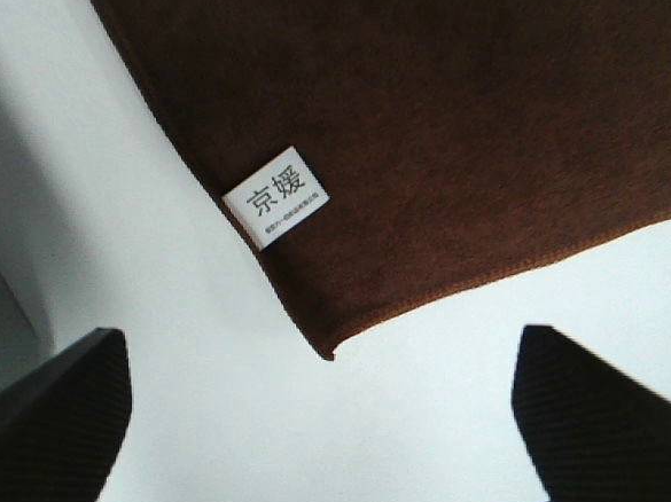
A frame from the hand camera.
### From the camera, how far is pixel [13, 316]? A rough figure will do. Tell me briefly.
From where the picture was taken, pixel [13, 316] is about 23cm away.

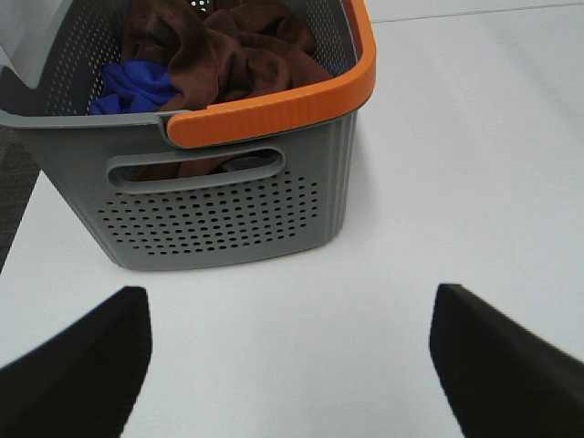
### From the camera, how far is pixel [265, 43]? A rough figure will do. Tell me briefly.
From where the picture was taken, pixel [265, 43] is about 52cm away.

